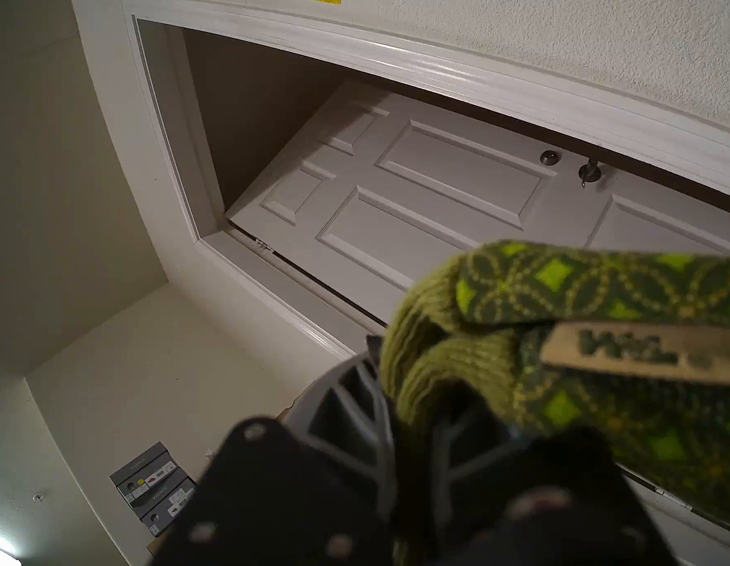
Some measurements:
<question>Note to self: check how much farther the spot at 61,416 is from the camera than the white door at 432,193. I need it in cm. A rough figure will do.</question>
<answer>~46 centimeters</answer>
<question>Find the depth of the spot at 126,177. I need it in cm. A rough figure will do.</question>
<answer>~175 centimeters</answer>
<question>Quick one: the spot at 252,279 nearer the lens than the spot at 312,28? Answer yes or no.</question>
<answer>No</answer>
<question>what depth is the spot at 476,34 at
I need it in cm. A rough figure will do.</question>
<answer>~43 centimeters</answer>
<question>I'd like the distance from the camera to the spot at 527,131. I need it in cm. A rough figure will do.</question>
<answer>~132 centimeters</answer>
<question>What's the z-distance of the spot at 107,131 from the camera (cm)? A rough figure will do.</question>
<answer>~160 centimeters</answer>
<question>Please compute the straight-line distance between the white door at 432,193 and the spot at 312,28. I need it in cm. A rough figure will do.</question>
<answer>~79 centimeters</answer>
